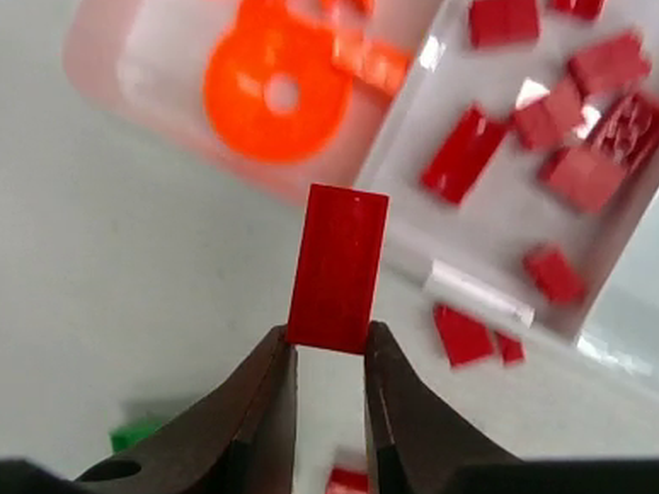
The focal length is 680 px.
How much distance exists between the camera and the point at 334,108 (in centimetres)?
22.1

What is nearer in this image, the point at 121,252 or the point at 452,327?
the point at 452,327

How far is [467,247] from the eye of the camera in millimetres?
232

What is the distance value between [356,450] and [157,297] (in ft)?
0.306

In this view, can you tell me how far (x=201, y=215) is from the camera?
24.7cm

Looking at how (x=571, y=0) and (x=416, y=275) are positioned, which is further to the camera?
(x=416, y=275)

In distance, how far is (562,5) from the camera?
213 mm

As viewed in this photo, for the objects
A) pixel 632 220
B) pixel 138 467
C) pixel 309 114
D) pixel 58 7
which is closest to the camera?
pixel 138 467

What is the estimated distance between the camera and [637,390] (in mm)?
232

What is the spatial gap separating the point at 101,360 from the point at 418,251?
0.127m

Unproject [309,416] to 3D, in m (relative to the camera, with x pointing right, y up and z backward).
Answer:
(-0.007, -0.063, -0.250)

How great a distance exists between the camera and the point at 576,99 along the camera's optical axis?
0.207 meters

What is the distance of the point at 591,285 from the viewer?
0.685ft

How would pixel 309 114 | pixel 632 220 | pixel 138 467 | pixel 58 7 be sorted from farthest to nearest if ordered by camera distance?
pixel 58 7, pixel 309 114, pixel 632 220, pixel 138 467

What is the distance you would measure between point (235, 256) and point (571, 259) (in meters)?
0.118

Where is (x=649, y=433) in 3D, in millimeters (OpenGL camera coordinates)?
(114, -66, -233)

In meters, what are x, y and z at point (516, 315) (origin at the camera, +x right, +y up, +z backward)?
(0.066, -0.024, -0.233)

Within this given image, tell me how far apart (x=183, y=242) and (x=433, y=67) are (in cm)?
10.9

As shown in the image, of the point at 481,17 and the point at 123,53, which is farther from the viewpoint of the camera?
the point at 123,53

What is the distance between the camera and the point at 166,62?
240mm

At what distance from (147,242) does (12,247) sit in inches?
2.10

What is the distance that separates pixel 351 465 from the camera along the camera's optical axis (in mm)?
250
